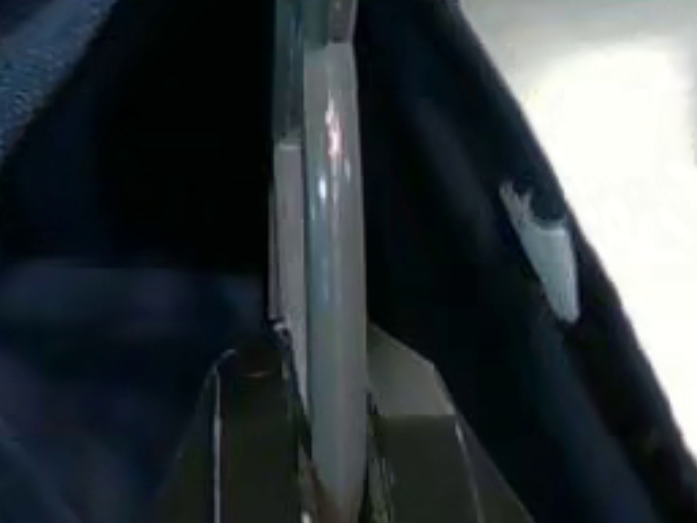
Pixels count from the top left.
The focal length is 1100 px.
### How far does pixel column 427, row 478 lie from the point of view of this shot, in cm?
7.9 cm

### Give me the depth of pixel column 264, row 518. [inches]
2.9 in

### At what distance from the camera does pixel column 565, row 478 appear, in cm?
13.9 cm

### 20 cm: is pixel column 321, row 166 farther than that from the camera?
no

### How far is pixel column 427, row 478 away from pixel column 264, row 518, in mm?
13 mm

